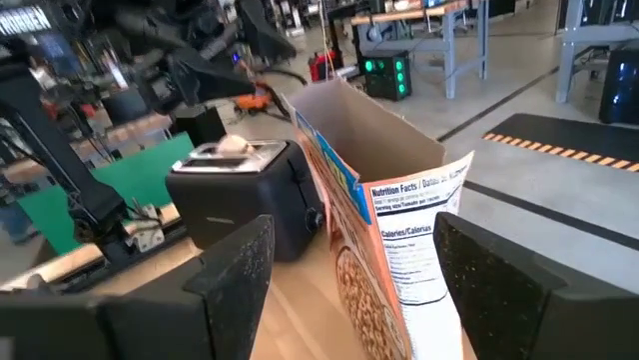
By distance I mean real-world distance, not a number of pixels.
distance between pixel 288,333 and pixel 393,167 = 311mm
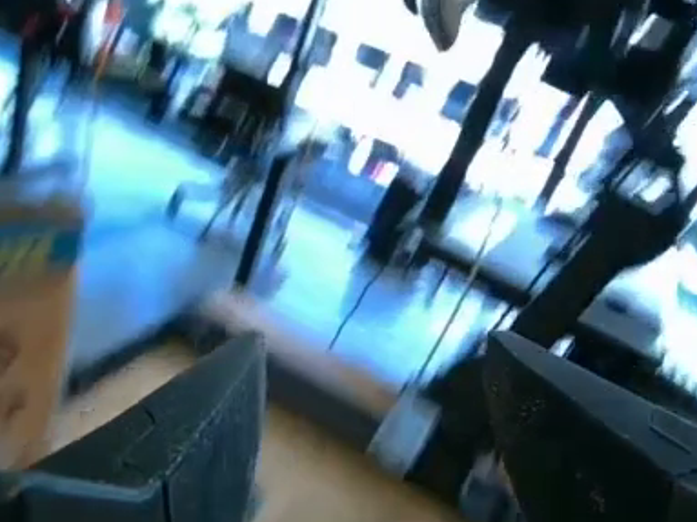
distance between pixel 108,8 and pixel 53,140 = 1376mm
